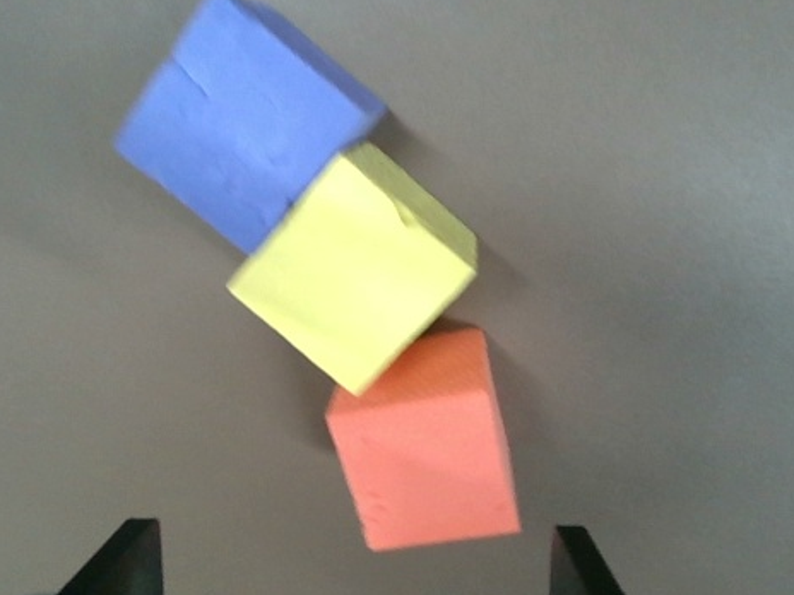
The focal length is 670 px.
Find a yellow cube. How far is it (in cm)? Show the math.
Location: (355, 265)
Opposite edges: (290, 209), (427, 326)
Apparent span = √((427 - 290)² + (326 - 209)²) = 180 px
Physical span ≈ 6.0 cm
Depth = focal length × physical span / apparent span = 670 × 6.0 / 180 = 22.3 cm
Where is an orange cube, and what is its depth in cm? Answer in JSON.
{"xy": [423, 443], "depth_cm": 24.2}
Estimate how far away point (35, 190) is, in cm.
28.4
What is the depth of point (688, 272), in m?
0.271
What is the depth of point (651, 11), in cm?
24.0
